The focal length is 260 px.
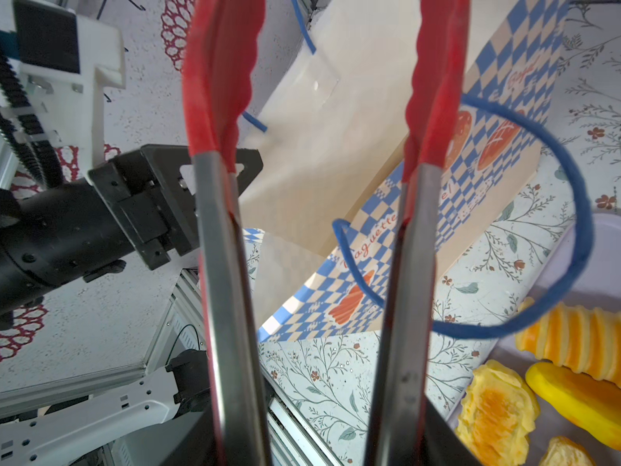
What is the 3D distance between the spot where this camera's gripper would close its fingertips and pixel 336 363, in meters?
0.382

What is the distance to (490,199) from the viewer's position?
10.90 inches

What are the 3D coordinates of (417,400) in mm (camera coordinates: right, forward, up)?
(25, 59, -36)

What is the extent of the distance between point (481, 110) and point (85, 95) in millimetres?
240

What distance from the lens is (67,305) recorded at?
57.7cm

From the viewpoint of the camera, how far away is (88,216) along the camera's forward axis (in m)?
0.168

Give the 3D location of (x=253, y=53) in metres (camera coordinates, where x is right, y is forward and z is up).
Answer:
(-0.018, 0.084, 0.054)

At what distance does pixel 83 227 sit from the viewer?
0.167 meters

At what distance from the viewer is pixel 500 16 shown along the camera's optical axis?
0.123 m

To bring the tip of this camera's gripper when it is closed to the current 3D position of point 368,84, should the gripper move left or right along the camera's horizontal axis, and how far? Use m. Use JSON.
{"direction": "right", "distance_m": 0.052}

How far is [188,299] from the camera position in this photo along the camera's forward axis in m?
0.696

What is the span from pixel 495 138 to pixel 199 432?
0.240m

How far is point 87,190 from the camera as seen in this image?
173 millimetres

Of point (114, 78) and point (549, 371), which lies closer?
point (114, 78)

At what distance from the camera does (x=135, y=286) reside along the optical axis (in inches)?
26.05

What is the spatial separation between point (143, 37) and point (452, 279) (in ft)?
2.118

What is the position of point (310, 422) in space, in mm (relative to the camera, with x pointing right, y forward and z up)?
(2, 451, -302)

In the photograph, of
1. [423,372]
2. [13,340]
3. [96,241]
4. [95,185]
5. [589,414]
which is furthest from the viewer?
[13,340]

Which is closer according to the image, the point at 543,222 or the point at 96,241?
the point at 96,241

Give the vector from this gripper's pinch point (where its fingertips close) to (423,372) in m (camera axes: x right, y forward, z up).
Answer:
(0.023, -0.035, 0.018)

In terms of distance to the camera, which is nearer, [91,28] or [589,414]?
[91,28]

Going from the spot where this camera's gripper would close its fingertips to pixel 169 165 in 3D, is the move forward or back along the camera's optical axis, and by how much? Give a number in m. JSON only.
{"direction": "forward", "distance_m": 0.072}

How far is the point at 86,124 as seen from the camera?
6.42 inches

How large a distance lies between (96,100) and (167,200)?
0.070m

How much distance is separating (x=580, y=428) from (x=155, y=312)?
0.842 metres

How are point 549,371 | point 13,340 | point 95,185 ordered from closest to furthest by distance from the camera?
point 95,185 < point 549,371 < point 13,340

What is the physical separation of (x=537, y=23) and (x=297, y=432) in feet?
1.842
